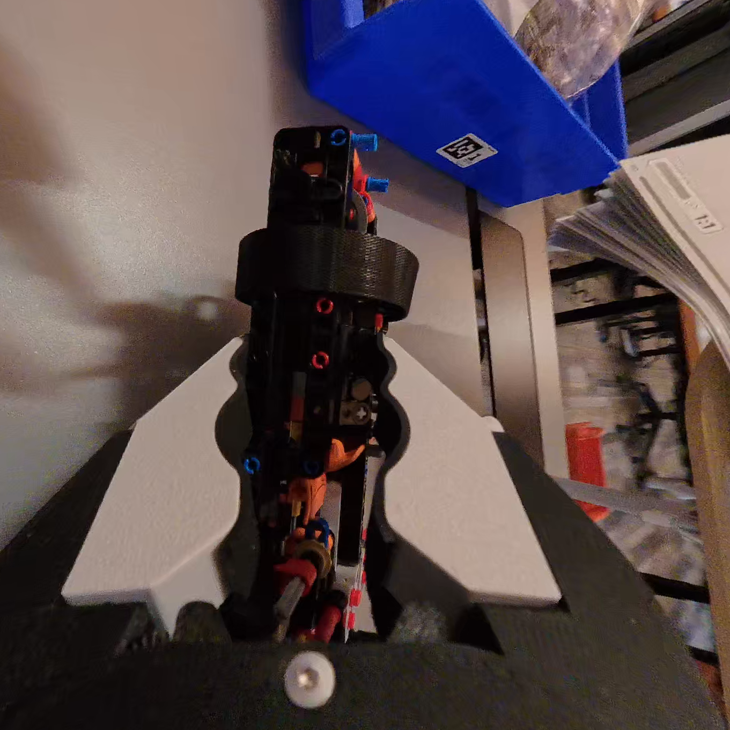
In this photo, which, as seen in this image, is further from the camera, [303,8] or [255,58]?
[303,8]

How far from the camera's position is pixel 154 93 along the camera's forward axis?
0.192 metres

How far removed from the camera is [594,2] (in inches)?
13.21

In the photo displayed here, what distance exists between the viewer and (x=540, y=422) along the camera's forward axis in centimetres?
46.7

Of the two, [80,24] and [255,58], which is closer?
[80,24]

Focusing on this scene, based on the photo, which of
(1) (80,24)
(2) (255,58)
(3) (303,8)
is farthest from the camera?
(3) (303,8)

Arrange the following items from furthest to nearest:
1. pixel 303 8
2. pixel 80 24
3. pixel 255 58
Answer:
pixel 303 8, pixel 255 58, pixel 80 24

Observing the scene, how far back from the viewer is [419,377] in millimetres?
113

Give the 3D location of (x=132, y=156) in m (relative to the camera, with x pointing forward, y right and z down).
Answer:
(0.181, -0.102, -0.091)

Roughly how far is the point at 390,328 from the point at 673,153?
16.7 cm

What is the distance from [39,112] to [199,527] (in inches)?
7.13

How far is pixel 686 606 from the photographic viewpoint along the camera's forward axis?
3900mm

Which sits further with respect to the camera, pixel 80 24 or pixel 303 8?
pixel 303 8

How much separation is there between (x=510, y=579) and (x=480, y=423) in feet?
0.123

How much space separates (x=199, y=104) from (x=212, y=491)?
0.691 feet

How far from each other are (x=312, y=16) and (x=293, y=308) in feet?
0.657

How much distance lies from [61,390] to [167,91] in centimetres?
14.7

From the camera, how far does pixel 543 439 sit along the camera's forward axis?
1.536 feet

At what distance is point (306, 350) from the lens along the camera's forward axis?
5.13 inches

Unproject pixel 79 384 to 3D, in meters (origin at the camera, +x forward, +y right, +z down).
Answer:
(0.154, -0.111, 0.007)

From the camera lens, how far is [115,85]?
179mm

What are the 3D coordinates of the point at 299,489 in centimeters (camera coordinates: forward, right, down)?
(12.8, -2.1, 3.8)

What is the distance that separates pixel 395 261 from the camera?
134mm
